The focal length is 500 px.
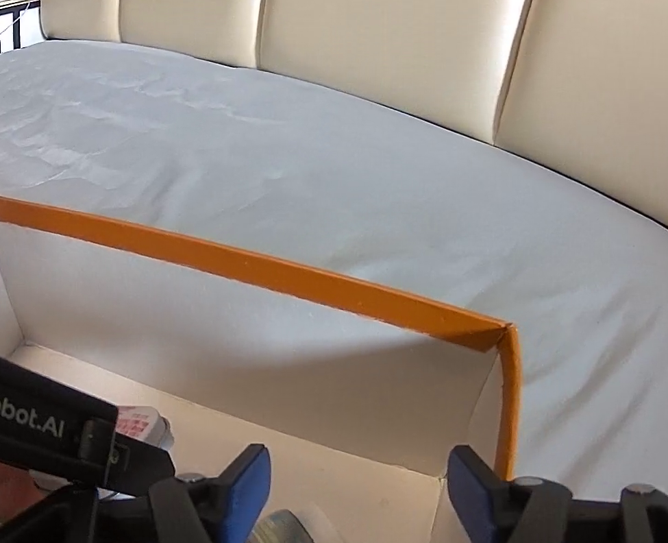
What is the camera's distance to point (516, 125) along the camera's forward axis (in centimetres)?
71.1

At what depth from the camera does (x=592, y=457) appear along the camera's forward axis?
0.941 ft

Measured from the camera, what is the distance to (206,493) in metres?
0.092

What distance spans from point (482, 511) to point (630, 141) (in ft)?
2.253

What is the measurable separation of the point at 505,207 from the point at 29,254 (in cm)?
48.9

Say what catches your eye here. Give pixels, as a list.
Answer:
- tin [142, 424]

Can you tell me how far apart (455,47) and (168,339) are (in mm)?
646

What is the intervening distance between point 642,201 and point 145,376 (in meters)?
0.674

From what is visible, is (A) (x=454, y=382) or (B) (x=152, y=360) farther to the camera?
(B) (x=152, y=360)

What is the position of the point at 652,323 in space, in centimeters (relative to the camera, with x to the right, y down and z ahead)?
(30.5, 4.3, 42.3)

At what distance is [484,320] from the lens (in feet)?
0.643

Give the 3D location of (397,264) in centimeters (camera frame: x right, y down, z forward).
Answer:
(5.5, -0.6, 44.1)

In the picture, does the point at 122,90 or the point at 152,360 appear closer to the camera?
the point at 152,360

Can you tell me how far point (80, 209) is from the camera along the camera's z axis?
47.2 centimetres

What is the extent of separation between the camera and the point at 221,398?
10.91 inches

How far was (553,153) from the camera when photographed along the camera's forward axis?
2.262 ft

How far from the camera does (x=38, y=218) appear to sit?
0.795ft

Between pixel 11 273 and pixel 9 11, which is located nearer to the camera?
pixel 11 273
